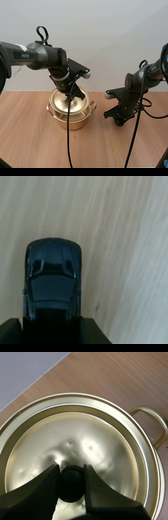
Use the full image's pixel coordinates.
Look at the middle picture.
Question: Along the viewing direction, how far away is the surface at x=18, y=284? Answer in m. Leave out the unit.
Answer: 0.138

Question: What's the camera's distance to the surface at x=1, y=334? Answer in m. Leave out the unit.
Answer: 0.095

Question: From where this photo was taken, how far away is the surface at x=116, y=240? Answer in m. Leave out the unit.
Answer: 0.140

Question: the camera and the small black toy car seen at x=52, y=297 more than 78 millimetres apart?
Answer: yes

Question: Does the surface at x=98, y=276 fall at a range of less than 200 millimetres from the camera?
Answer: yes

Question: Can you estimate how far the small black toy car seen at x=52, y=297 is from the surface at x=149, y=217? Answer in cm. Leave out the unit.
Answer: 7.2

